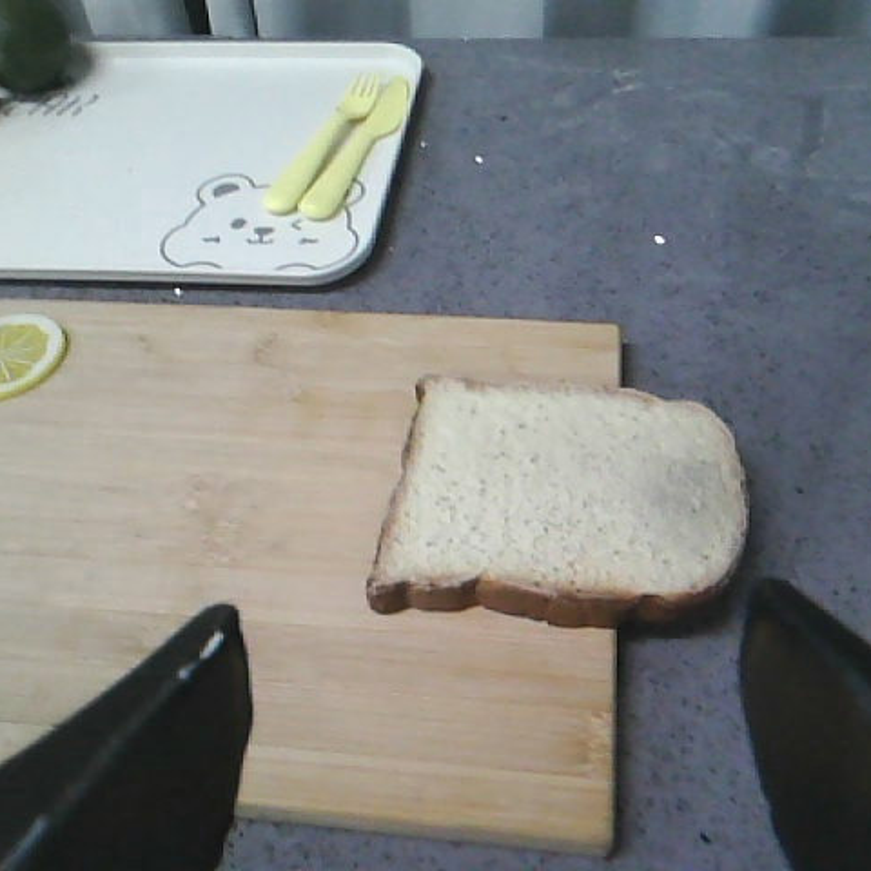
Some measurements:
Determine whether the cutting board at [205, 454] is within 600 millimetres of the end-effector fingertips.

yes

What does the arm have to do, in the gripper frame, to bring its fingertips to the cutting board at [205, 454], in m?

left: 0.127; down: 0.083; forward: 0.263

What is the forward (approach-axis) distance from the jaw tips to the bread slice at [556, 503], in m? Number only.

0.213

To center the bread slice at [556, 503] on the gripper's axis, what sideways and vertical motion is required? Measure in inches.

right: 0.9; down: 3.2

